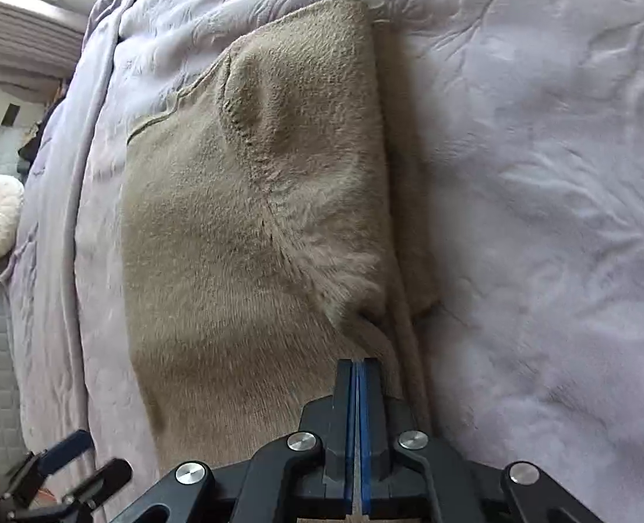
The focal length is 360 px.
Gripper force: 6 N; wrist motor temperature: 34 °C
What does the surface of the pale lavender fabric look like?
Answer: It has a soft, embossed pattern of raised lines and creases.
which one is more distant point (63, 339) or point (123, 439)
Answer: Point (63, 339).
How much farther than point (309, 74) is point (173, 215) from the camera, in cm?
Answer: 5.5cm.
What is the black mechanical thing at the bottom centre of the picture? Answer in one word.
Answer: Gripper
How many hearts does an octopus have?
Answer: An octopus has three hearts.
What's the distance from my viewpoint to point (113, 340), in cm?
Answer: 34.8cm.
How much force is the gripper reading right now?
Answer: The gripper force reads 6 N.
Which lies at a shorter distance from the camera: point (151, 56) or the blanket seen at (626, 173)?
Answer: The blanket seen at (626, 173).
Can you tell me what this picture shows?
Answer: A folded brown cloth lies on a pale lavender bedspread, with a black robot gripper reaching over it from the bottom.
